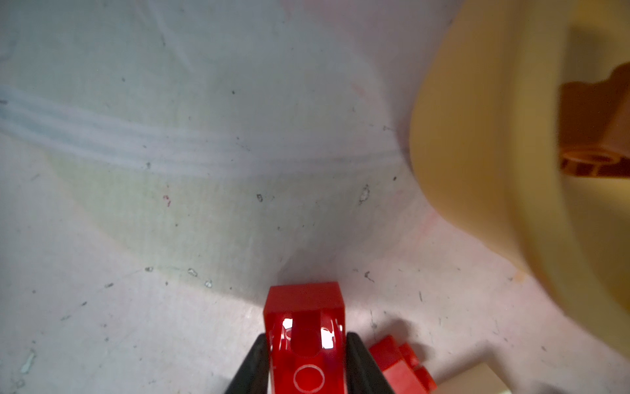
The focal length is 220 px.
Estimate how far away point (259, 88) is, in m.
0.090
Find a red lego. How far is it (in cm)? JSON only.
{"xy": [305, 309], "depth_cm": 8.4}
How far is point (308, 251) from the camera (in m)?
0.102
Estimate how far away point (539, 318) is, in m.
0.107
